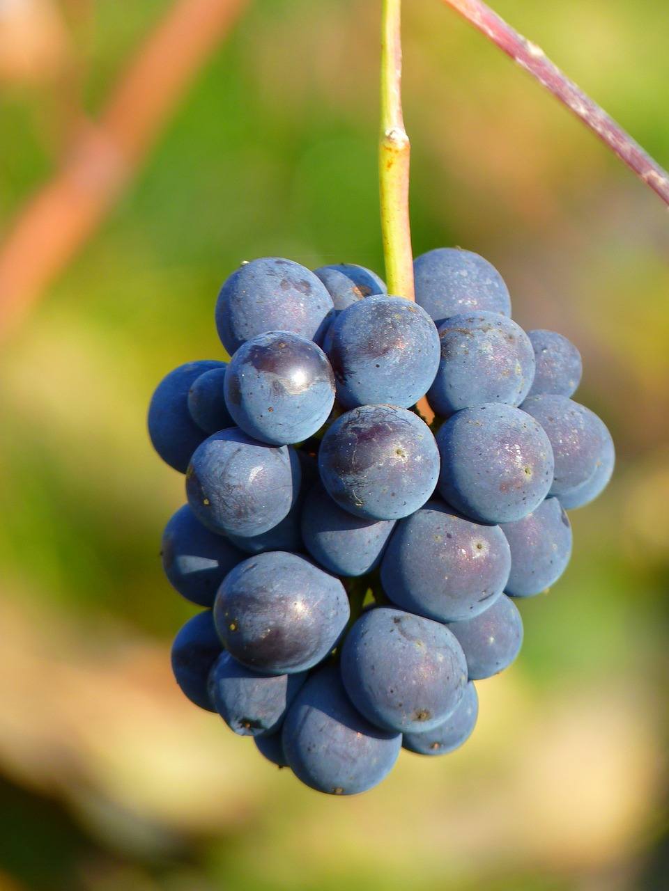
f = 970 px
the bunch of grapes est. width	5.6 centimeters
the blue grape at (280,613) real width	1.7 centimeters
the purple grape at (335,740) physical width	1.6 centimeters
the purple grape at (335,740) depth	12.8 centimeters
